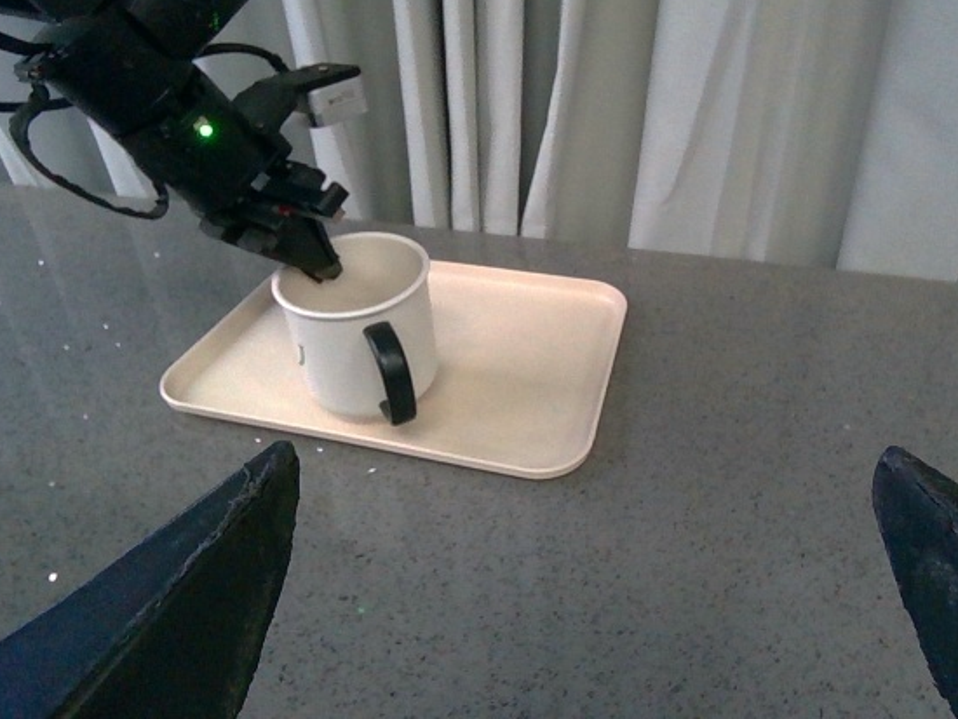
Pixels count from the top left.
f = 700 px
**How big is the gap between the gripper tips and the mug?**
31.3 cm

